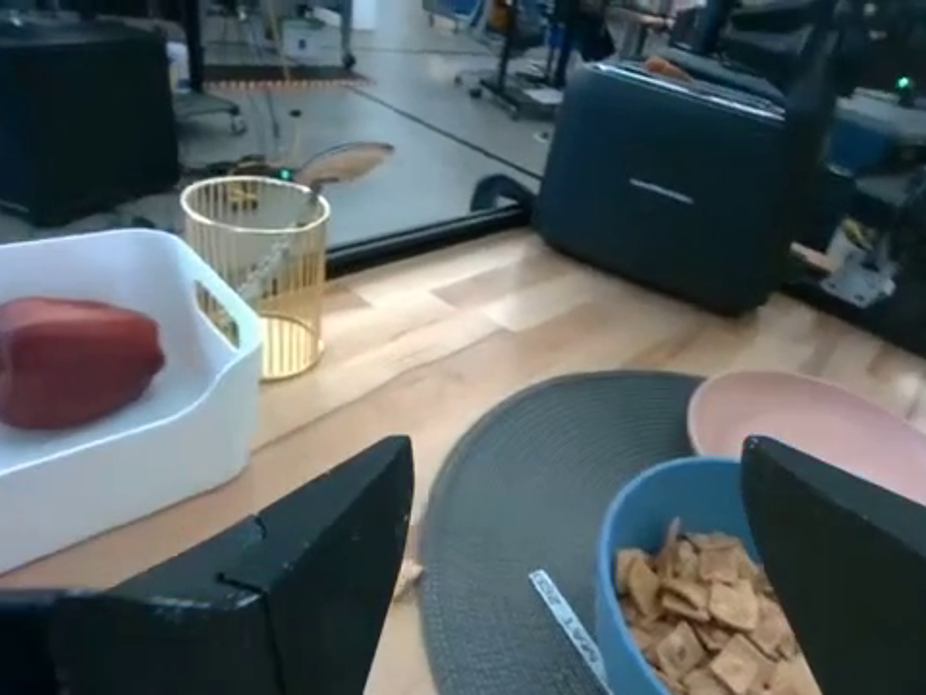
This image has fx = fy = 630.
Measure how far the red apple at (66, 358) is from the gripper's fingertips. Measure in mm. Digits only.
289

Compute the distance between the fingertips and the thin silvery strip at (556, 609). Measure in mm. Digits only.
208

